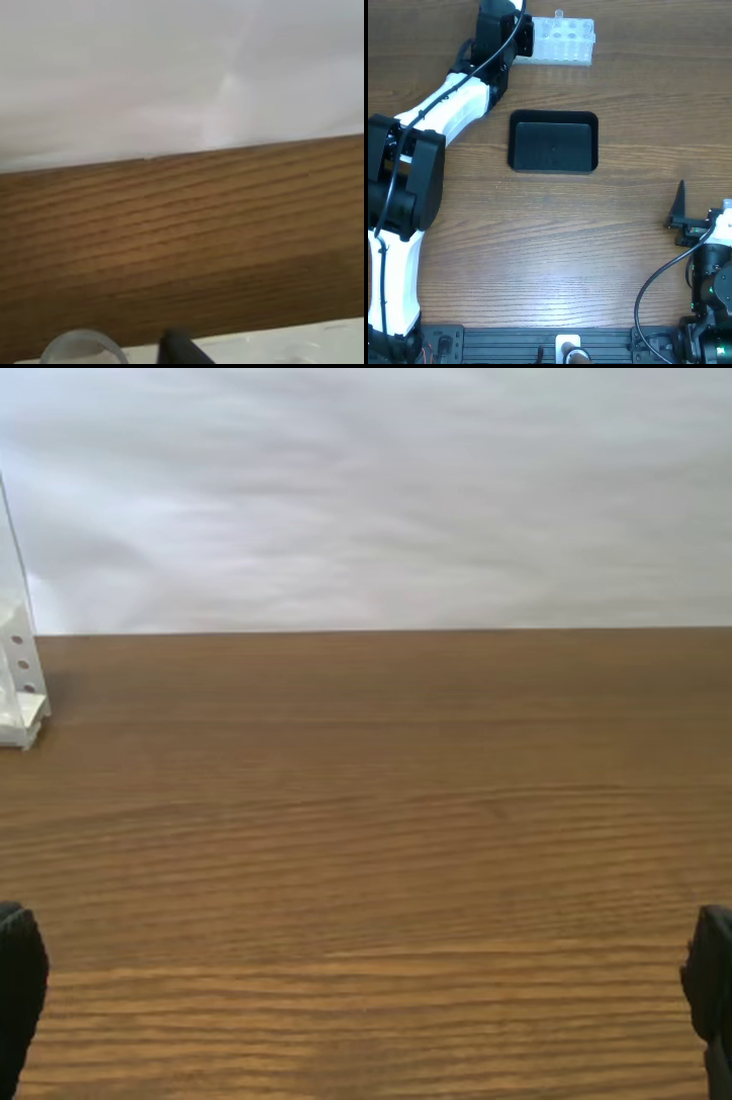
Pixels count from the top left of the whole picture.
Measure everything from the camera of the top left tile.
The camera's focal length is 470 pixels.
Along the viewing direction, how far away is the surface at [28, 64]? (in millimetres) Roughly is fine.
Approx. 216 mm.

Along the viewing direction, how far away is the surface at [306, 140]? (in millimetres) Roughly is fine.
Approx. 332 mm.

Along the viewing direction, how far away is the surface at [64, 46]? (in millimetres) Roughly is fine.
Approx. 214 mm.

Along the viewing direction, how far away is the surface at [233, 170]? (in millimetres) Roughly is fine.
Approx. 302 mm.

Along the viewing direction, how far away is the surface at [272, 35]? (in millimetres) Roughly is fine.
Approx. 253 mm.

